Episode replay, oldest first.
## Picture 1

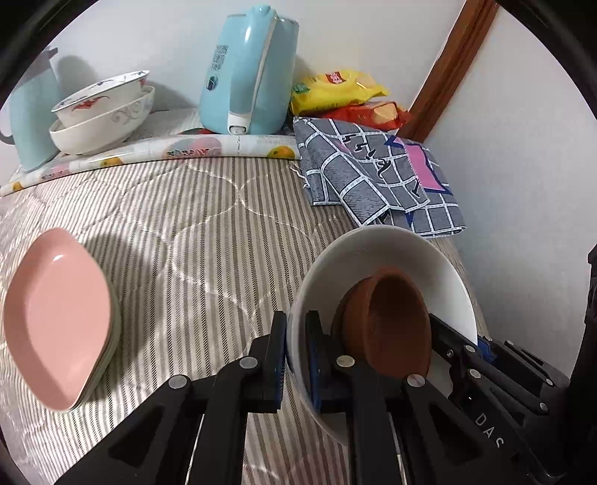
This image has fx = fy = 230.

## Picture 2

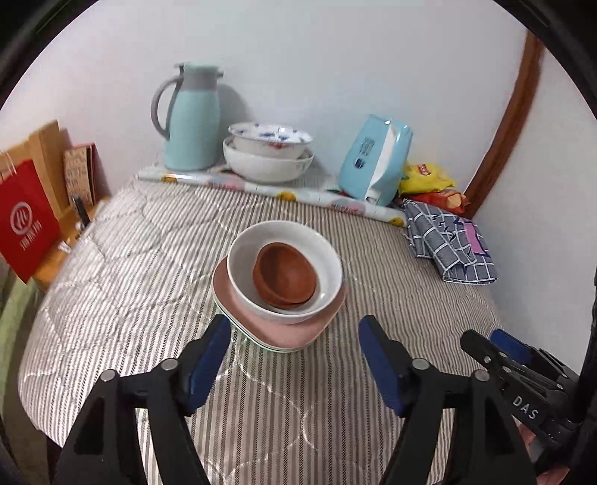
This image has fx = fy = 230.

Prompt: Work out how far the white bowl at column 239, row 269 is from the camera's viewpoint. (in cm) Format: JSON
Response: {"answer_cm": 23}

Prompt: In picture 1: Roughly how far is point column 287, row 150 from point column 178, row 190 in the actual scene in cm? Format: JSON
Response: {"answer_cm": 15}

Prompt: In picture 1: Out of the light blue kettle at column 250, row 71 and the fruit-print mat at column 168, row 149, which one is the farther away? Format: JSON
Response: {"answer": "fruit-print mat"}

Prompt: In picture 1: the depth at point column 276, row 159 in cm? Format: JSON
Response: {"answer_cm": 31}

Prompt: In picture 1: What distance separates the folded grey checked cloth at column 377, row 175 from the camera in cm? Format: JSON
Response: {"answer_cm": 28}

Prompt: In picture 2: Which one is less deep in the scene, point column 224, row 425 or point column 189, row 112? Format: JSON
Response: {"answer": "point column 224, row 425"}

